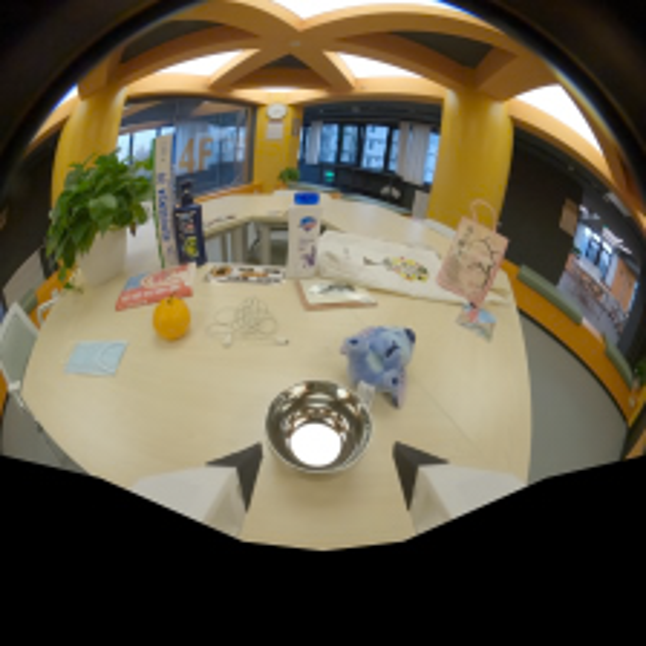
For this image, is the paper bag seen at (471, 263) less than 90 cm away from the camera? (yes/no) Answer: Yes.
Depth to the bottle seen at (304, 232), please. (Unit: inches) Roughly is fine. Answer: 21 in.
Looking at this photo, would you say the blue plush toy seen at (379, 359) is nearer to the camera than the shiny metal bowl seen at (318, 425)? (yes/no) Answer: No.
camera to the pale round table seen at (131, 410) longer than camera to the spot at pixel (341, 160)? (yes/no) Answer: No.
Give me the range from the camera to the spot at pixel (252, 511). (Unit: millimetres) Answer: 202 mm.
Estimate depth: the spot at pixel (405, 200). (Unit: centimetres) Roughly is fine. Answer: 423 cm.
